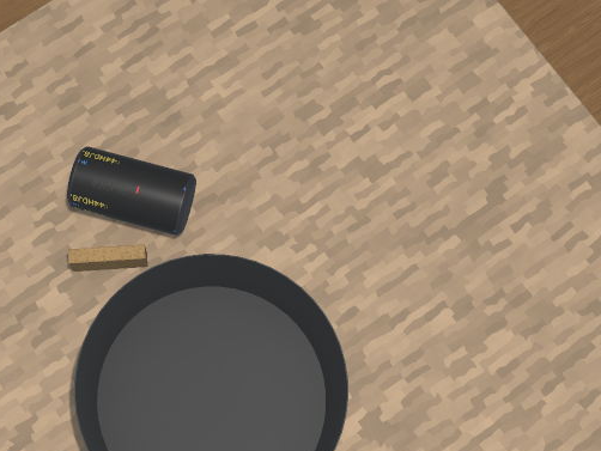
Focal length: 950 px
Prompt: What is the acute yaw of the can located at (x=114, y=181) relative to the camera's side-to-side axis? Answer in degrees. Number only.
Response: 14

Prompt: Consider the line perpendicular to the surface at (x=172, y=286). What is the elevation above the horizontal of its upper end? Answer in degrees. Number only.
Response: 5

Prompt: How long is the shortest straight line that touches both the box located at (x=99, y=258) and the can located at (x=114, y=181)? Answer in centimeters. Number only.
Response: 2.0

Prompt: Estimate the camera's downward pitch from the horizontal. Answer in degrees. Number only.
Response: 74

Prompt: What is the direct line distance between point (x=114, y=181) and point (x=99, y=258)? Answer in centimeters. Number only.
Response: 8.0

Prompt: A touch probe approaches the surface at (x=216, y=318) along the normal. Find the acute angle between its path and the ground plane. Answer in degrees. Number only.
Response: 90

